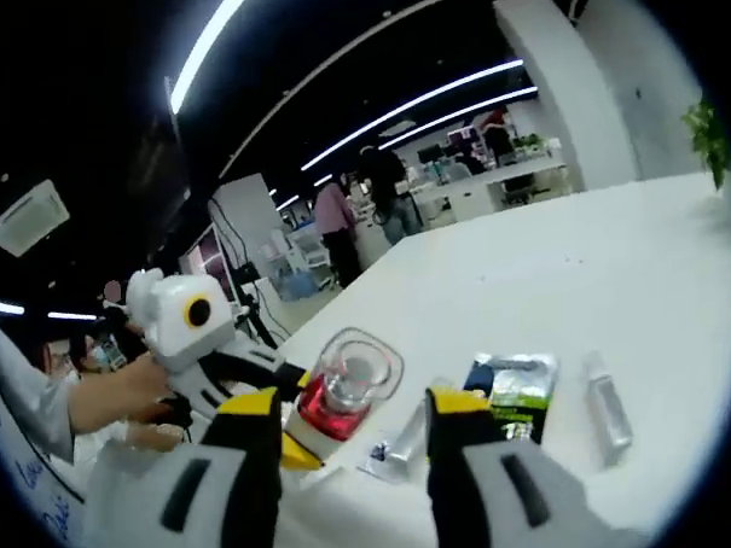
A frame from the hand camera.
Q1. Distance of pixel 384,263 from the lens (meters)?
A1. 0.935 meters

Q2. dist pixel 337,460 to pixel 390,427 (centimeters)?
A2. 7.7 centimeters

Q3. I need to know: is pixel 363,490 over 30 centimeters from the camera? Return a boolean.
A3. False

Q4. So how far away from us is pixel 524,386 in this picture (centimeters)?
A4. 22.2 centimeters

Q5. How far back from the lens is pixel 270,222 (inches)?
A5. 174.4 inches

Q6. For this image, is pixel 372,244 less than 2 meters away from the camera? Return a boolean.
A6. False

